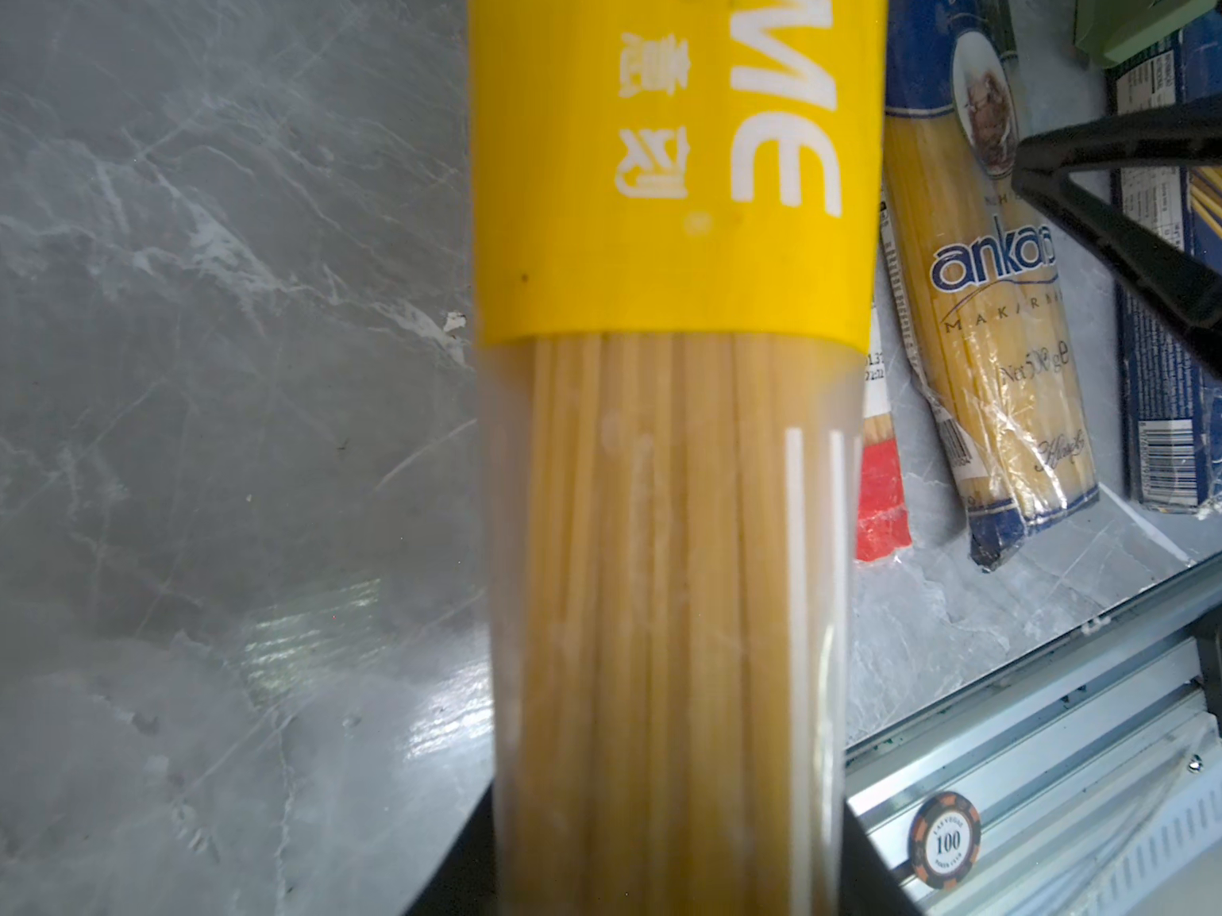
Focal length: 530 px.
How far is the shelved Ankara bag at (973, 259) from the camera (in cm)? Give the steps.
Real span ~ 7.1 cm
Opposite edges: (889, 276), (1053, 244)
Apparent span = sqrt((1053 - 889)**2 + (276 - 244)**2) = 167 px
Distance from the camera = focal length * real span / apparent span = 530 * 7.1 / 167 = 22.5 cm
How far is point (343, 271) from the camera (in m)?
0.173
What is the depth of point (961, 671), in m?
0.254
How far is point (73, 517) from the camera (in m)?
0.152
